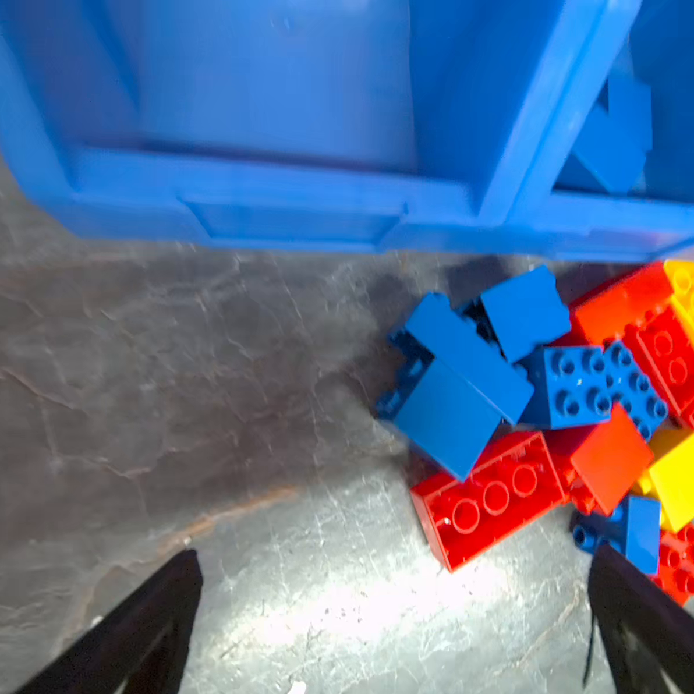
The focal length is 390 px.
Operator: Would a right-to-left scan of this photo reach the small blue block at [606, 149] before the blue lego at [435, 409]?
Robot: Yes.
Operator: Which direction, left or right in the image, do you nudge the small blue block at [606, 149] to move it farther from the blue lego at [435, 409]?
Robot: Right.
